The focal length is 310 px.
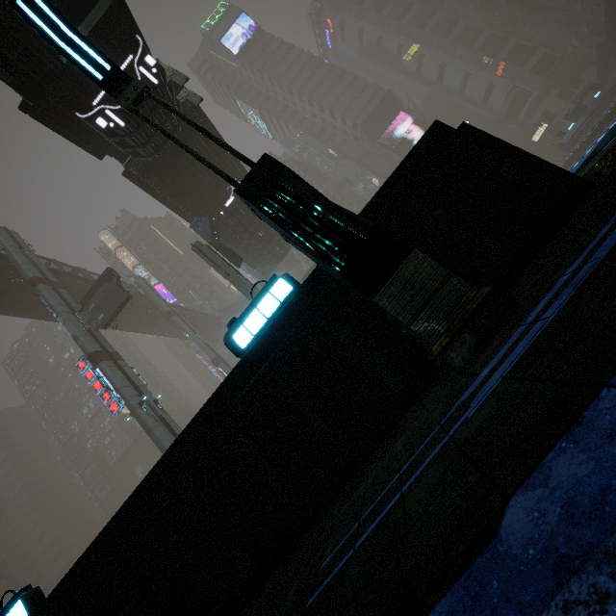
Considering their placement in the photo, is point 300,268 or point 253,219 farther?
point 300,268

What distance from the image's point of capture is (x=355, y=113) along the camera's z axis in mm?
60875

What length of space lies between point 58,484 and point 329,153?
341 ft

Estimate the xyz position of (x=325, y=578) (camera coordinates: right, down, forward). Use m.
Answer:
(0.10, 1.56, 1.77)

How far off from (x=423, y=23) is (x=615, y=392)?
9887cm

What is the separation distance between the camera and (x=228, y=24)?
6969cm

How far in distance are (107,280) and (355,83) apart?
2490 inches

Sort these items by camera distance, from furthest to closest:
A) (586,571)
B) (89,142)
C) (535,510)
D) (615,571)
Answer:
(89,142) > (535,510) > (586,571) > (615,571)

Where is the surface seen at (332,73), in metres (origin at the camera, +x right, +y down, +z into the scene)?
(5.11, -48.80, 64.12)

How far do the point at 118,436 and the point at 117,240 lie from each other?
43.4 meters

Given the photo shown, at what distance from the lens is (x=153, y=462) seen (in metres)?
65.0

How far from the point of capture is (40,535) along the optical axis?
68750mm

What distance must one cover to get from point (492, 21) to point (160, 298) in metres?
96.9

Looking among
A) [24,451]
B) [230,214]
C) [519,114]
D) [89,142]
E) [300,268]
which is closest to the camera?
[89,142]

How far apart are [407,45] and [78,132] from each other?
291ft

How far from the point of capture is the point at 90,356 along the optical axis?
69.3 feet

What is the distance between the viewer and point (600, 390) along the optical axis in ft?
2.83

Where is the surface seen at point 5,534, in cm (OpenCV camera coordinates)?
(-6978, 5225, 7100)

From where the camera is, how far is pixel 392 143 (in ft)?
257

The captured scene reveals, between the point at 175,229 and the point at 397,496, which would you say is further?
the point at 175,229

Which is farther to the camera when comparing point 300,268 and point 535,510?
point 300,268

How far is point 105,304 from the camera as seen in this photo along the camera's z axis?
23.4m

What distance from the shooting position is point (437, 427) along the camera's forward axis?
2004mm
